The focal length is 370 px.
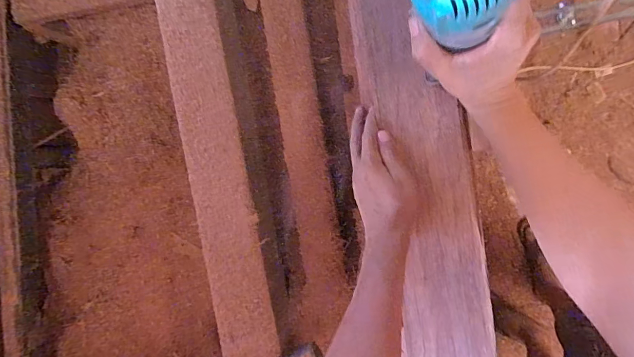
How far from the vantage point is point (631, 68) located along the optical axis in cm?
107.7

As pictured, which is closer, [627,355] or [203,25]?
[627,355]

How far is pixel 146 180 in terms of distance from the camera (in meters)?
0.955

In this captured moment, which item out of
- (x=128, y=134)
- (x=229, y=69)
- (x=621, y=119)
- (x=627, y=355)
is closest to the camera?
(x=627, y=355)

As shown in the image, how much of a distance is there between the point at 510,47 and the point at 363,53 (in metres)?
0.195

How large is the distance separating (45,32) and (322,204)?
805 mm

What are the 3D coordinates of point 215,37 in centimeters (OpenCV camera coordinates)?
(-17.2, -24.2, 63.4)

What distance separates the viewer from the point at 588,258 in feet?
0.998

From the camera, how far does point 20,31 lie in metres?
0.942

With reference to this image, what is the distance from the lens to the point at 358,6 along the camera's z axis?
1.502ft

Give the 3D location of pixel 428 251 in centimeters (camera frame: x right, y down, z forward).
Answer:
(13.4, 8.6, 44.1)

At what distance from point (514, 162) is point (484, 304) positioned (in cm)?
17.8

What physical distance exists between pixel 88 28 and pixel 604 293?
3.613 ft

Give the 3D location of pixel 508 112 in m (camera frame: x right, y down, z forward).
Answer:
(0.185, -0.064, 0.344)

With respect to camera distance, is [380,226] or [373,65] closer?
[380,226]

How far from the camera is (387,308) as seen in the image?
13.39 inches

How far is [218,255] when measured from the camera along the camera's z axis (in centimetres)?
66.3

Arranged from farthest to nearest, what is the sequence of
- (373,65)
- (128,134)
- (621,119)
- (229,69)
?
(621,119), (128,134), (229,69), (373,65)

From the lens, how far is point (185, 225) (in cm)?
96.5

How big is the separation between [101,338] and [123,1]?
31.40 inches

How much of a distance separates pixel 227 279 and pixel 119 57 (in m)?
0.634

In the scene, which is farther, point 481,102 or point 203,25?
point 203,25

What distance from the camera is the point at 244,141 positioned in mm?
650
